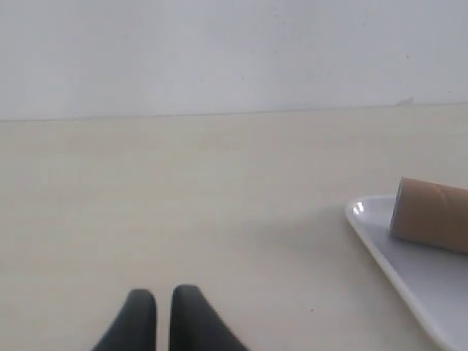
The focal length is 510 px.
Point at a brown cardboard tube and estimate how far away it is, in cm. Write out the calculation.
Pixel: (454, 219)
Endpoints: (443, 247), (454, 188)
Apparent size = sqrt((454 - 443)**2 + (247 - 188)**2) = 60 px
Physical size ~ 4.8 cm
Depth = focal length * physical size / apparent size = 510 * 4.8 / 60 = 40.8 cm
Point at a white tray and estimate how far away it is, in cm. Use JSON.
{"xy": [448, 289], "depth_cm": 38.5}
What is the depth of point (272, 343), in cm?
34.6
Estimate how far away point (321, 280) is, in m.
0.399
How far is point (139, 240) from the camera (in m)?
0.449
